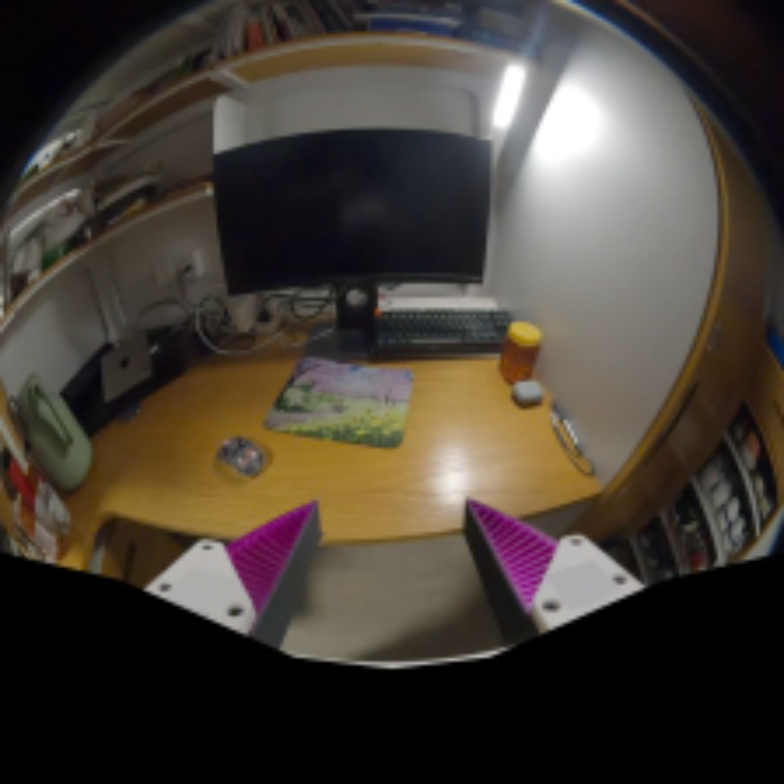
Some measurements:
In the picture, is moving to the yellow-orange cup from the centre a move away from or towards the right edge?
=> Towards.
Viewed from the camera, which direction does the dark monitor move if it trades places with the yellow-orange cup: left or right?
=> Right.
